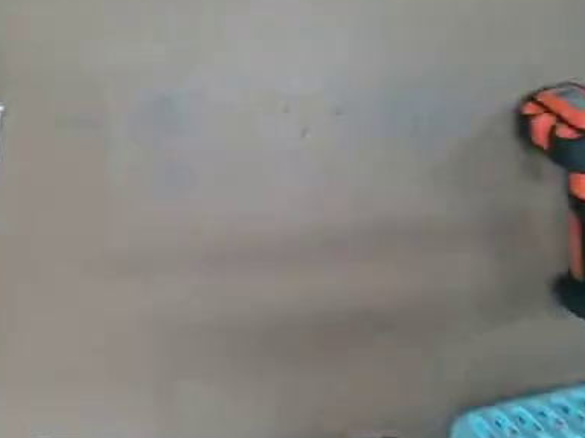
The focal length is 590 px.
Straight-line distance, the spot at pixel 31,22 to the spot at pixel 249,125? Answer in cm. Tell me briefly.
Estimated: 21 cm.
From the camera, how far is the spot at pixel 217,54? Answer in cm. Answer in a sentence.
The depth is 52 cm.
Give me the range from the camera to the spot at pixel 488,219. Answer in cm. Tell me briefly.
54 cm from the camera.
